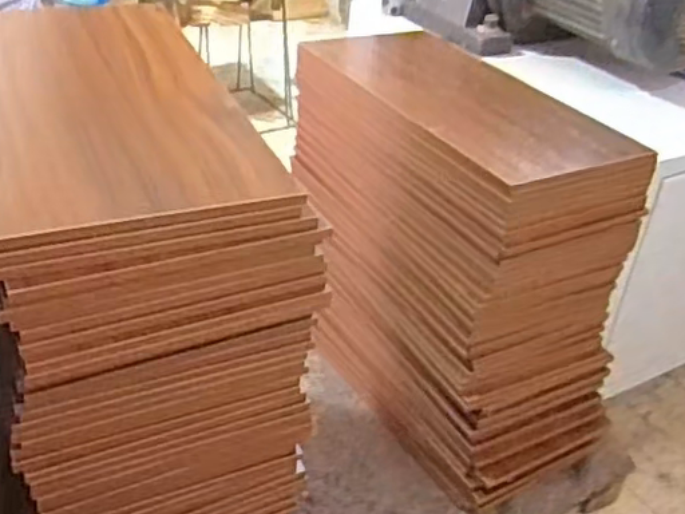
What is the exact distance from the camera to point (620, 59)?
120.8cm

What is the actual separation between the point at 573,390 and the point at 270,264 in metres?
0.649

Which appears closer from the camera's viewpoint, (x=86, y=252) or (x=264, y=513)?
(x=86, y=252)

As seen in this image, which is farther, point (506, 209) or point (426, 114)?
point (426, 114)

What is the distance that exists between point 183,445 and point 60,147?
10.76 inches

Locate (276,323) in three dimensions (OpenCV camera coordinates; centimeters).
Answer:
(-5.5, 5.5, 64.0)

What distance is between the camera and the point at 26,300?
0.524 m

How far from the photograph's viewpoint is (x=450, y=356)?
99.2cm

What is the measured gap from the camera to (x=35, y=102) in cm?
69.6

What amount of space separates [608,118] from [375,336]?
519 millimetres

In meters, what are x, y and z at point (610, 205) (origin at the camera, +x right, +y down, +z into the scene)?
(0.340, -0.065, 0.968)

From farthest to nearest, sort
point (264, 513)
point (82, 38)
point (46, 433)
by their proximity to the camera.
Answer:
point (82, 38)
point (264, 513)
point (46, 433)

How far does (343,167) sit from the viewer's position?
1146 millimetres

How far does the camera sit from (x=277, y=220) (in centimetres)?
58.9

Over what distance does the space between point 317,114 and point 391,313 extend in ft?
1.075

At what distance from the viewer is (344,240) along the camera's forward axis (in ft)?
3.920

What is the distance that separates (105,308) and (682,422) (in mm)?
1310

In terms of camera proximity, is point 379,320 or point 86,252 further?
point 379,320

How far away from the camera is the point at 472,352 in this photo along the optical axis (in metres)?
0.941

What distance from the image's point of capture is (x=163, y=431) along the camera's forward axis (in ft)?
2.149

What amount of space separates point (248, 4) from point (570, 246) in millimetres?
1636

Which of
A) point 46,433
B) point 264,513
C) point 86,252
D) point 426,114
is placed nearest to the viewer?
point 86,252

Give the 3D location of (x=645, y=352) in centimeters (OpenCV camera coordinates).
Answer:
(63.8, 20.1, 160.5)
